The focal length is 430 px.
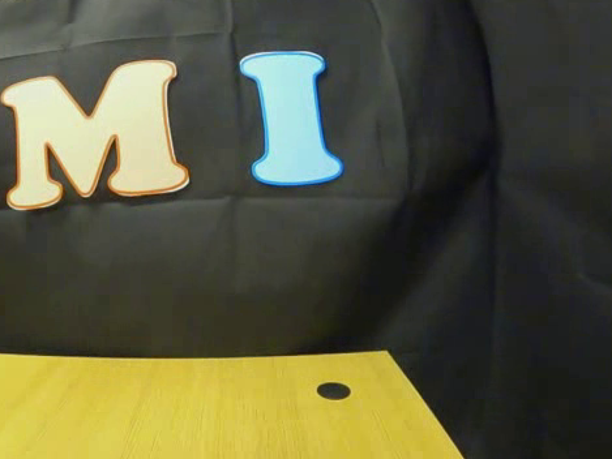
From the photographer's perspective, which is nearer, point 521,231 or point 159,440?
point 159,440

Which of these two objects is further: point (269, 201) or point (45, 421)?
point (269, 201)

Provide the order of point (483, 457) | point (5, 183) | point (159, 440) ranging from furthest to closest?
point (483, 457) > point (5, 183) > point (159, 440)

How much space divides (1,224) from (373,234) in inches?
26.79

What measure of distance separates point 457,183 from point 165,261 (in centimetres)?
57.9

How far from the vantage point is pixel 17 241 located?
66.3 centimetres

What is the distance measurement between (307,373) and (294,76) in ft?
1.88

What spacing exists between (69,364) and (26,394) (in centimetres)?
12.2

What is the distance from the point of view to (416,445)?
1.468ft

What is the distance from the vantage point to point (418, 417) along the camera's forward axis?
0.51m

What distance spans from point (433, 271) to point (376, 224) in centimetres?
16.2

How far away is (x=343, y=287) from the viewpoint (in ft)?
2.52

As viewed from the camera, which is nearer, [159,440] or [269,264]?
[159,440]

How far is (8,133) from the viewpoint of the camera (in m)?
0.66

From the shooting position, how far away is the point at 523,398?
2.374 feet

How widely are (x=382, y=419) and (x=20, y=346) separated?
26.78 inches

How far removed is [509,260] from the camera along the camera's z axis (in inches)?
31.87

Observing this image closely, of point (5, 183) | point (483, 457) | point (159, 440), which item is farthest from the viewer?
point (483, 457)

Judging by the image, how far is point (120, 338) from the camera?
701mm

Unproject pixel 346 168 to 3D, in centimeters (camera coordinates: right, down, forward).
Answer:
(7.6, -12.2, 76.0)

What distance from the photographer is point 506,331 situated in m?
0.80

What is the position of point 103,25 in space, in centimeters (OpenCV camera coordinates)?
(-33.5, -48.0, 69.7)

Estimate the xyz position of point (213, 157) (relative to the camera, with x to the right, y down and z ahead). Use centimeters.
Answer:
(-14.9, -14.3, 71.9)
